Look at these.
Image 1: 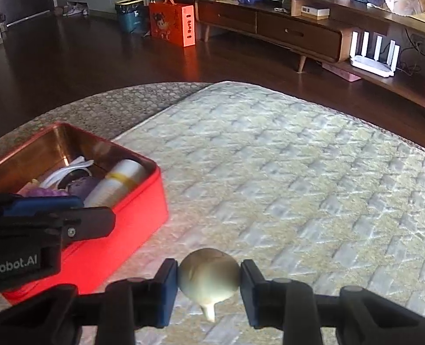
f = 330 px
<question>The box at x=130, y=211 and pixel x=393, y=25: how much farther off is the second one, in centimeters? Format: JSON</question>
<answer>{"value_cm": 109.3}</answer>
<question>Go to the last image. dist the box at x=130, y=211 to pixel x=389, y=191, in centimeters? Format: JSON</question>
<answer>{"value_cm": 29.4}</answer>
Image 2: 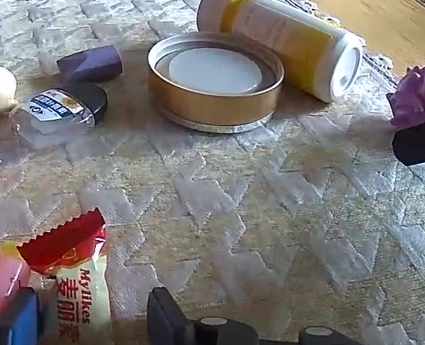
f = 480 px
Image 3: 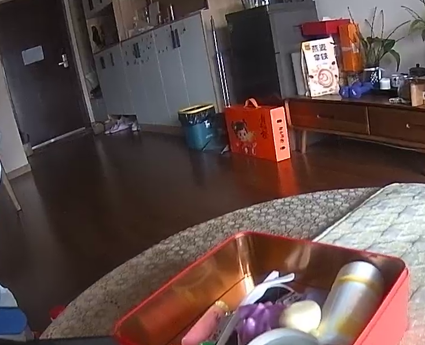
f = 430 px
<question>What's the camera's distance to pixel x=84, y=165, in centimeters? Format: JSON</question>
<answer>{"value_cm": 359.8}</answer>
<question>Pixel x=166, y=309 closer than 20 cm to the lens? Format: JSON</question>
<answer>{"value": false}</answer>
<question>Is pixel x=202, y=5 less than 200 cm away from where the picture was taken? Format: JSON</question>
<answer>{"value": false}</answer>
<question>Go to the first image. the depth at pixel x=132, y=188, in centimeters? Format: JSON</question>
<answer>{"value_cm": 30.5}</answer>
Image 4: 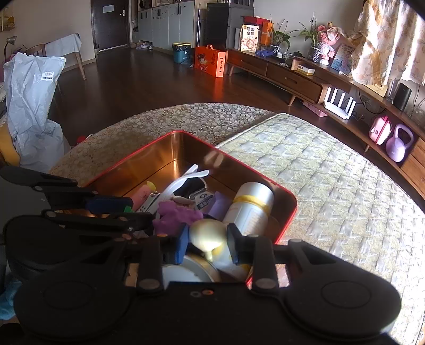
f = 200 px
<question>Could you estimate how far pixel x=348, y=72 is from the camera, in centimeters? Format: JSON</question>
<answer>{"value_cm": 113.7}</answer>
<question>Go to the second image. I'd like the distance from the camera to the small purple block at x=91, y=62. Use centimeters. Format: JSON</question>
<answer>{"value_cm": 27.5}</answer>
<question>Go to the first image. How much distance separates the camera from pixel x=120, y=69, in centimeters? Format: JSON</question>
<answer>{"value_cm": 198.1}</answer>
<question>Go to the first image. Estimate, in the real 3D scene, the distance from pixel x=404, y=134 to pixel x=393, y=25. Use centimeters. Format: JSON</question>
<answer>{"value_cm": 58.2}</answer>
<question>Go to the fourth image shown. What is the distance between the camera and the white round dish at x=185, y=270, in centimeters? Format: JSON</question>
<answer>{"value_cm": 14.2}</answer>
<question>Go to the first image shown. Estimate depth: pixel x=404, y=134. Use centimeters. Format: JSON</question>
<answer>{"value_cm": 132.6}</answer>
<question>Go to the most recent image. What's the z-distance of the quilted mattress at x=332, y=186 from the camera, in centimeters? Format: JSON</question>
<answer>{"value_cm": 29.2}</answer>
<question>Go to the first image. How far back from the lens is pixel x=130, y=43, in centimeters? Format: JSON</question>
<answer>{"value_cm": 244.9}</answer>
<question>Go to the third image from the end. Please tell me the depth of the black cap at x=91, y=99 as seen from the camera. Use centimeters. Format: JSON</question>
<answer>{"value_cm": 24.8}</answer>
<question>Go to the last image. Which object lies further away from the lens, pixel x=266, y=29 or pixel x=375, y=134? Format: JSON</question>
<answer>{"value": "pixel x=266, y=29"}</answer>
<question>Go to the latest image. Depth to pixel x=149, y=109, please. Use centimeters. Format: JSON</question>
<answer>{"value_cm": 145.4}</answer>
